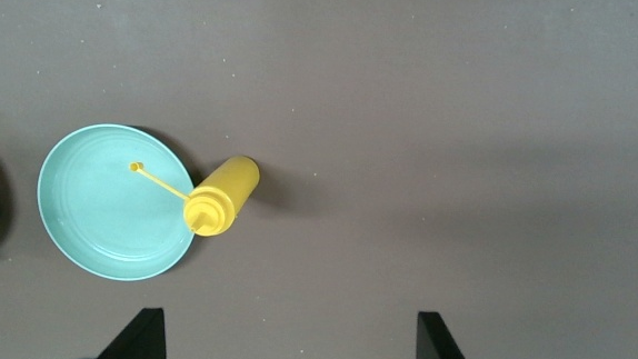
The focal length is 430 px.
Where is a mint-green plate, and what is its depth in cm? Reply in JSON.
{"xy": [111, 220], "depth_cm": 54.4}
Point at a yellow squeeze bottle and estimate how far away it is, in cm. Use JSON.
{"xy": [212, 206], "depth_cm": 37.9}
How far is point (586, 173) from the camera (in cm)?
50.5
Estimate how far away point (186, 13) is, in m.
0.489
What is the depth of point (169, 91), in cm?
51.0
